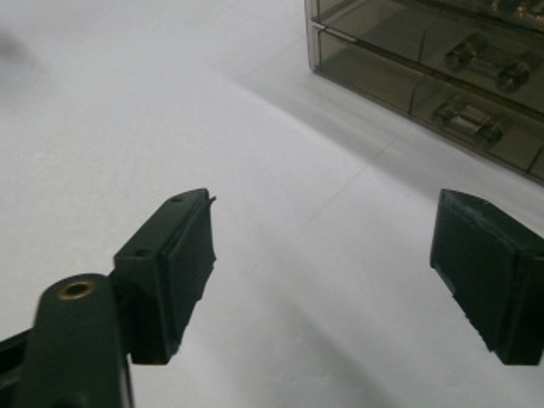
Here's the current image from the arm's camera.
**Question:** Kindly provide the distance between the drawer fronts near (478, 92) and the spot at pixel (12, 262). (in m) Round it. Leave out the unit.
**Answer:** 0.25

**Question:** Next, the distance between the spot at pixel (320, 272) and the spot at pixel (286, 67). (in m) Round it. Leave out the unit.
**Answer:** 0.17

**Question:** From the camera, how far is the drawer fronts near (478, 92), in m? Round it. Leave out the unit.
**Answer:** 0.17

